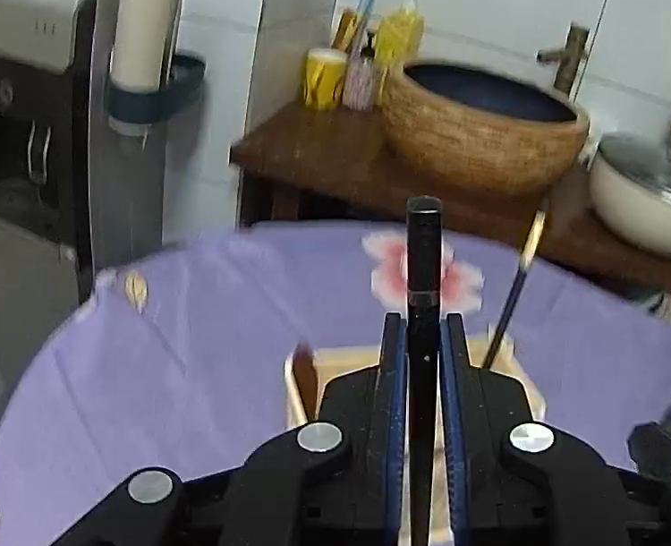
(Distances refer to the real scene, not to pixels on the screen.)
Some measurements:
The distance of the spot at pixel (54,106) from the spot at pixel (607,112) is about 111.9 centimeters.
The distance of the spot at pixel (242,143) from the spot at pixel (123,428) is about 59.9 centimeters.
The distance of the spot at pixel (72,311) from the spot at pixel (373,435) is about 94.5 centimeters.
The photo places the spot at pixel (373,435) at a depth of 8.8 centimeters.
The range from the camera to the spot at pixel (242,143) is 91.0 centimeters.
In the depth comparison of the spot at pixel (131,351) and the spot at pixel (123,428), the closer one is the spot at pixel (123,428).
In this image, the depth of the spot at pixel (54,106) is roughly 70.3 centimeters.
